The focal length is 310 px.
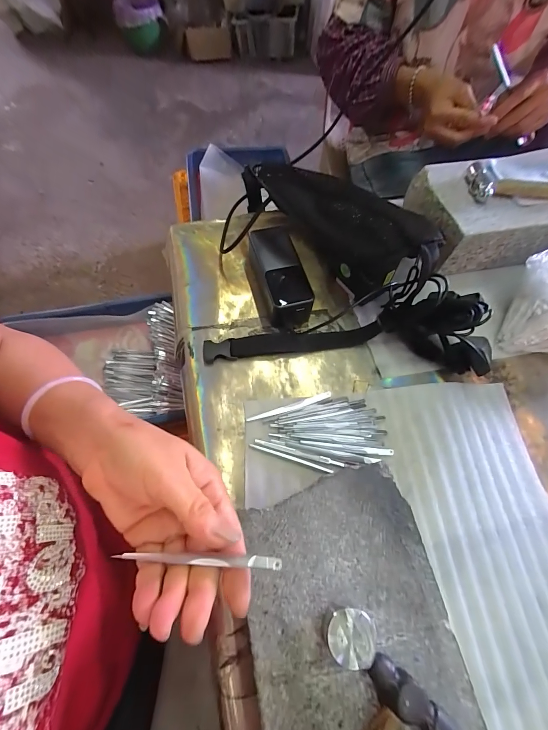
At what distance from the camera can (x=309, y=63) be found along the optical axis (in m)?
1.814

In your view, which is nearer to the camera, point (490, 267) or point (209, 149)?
point (490, 267)

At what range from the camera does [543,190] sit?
0.420 m

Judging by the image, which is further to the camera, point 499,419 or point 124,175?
point 124,175

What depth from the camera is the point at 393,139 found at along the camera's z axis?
665 millimetres

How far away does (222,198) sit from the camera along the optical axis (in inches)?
37.89

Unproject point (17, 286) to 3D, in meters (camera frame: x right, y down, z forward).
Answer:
(-0.902, -0.277, 1.092)

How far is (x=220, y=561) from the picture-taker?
195 mm

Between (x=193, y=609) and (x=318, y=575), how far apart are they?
0.110m

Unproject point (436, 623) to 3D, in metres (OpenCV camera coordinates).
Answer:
(0.124, 0.197, 0.236)

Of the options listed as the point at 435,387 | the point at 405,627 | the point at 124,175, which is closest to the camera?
the point at 405,627

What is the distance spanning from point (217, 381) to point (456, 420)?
27.7 centimetres

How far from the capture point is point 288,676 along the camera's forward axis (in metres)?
0.221

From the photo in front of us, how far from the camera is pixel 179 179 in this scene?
0.986m

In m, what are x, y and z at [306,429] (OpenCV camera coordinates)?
(0.036, 0.072, 0.343)

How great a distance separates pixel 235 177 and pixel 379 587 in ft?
3.389

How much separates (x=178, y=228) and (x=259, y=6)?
7.589ft

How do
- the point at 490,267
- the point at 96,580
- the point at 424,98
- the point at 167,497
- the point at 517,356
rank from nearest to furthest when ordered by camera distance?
1. the point at 167,497
2. the point at 96,580
3. the point at 517,356
4. the point at 490,267
5. the point at 424,98

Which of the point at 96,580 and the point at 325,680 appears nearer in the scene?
the point at 325,680

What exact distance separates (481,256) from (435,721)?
1.615 feet

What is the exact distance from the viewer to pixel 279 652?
0.742 feet

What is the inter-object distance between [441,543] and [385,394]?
0.513ft

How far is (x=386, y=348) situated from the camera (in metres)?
0.398
